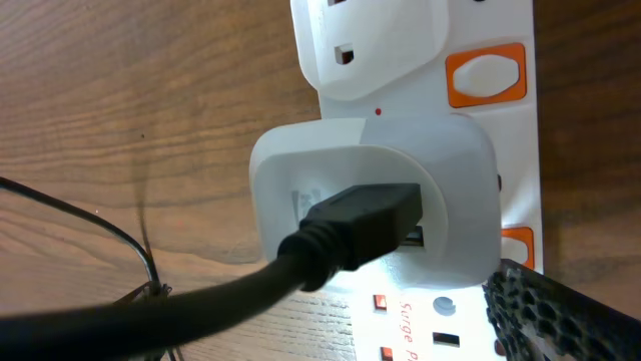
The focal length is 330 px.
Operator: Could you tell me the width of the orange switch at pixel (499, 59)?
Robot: 2.1 cm
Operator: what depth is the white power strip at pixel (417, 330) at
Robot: 11.3 cm
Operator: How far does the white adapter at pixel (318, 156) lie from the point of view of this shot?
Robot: 8.0 cm
